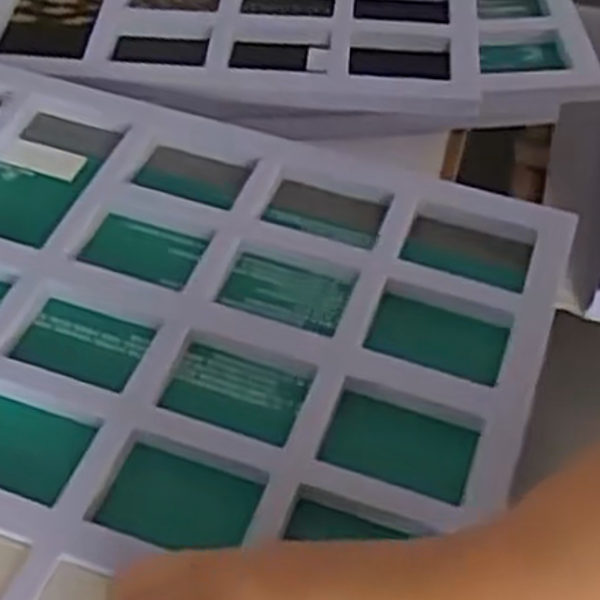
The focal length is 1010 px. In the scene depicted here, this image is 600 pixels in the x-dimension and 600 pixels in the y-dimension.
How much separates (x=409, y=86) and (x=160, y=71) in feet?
0.432

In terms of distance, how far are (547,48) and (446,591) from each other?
0.401m

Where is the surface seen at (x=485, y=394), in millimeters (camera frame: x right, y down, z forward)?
(70, 35, 384)

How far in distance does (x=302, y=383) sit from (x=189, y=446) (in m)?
0.053

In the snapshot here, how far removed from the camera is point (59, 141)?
0.493m

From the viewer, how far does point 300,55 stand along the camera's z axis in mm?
566

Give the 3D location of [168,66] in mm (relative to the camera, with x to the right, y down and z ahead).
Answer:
(-69, -124, 530)

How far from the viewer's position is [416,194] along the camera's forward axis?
0.451m

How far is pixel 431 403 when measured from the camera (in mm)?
385

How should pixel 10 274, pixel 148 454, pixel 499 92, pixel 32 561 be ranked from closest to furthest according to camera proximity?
pixel 32 561 → pixel 148 454 → pixel 10 274 → pixel 499 92

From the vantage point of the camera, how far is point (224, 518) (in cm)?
36.8

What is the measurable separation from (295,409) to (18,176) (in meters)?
0.187

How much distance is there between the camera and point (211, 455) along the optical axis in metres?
0.371

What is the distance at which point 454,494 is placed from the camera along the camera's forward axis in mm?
359

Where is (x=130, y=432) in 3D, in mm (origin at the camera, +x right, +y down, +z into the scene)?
(-62, 48, 372)

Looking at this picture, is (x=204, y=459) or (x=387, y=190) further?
(x=387, y=190)

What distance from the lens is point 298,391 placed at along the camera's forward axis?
395 millimetres

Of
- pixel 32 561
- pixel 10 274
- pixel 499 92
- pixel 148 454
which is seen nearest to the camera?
pixel 32 561

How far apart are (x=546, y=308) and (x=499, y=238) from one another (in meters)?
0.055

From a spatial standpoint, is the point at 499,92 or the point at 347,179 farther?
the point at 499,92

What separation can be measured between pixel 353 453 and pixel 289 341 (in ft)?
0.177

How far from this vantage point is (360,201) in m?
0.464

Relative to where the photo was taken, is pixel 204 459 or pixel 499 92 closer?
pixel 204 459
